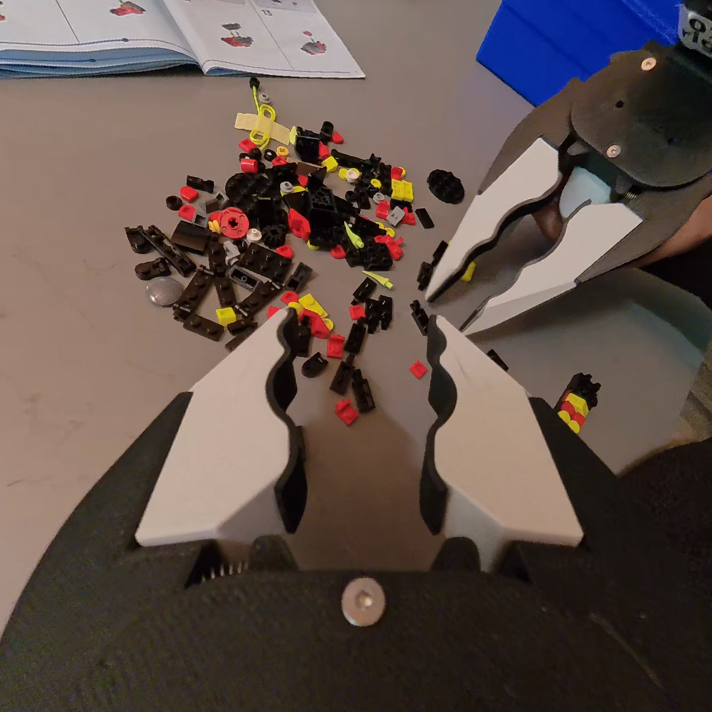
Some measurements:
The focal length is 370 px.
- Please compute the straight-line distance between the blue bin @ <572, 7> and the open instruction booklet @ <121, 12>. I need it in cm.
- 36.7 cm.
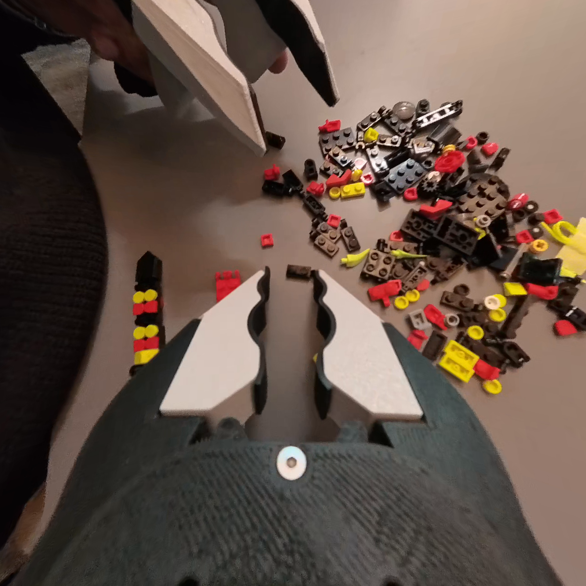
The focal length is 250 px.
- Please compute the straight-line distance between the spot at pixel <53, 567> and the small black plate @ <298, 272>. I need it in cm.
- 14.3 cm.
